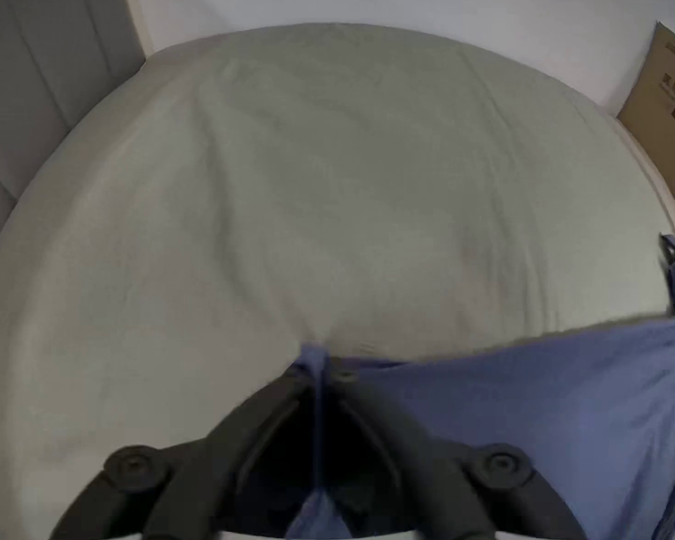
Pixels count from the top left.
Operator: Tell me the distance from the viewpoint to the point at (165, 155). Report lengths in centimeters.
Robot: 17.0
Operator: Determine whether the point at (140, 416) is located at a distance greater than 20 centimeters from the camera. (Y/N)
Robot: N
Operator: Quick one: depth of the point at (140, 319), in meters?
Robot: 0.112
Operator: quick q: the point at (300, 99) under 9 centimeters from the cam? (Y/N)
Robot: N
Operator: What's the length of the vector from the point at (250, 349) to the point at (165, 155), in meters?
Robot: 0.177
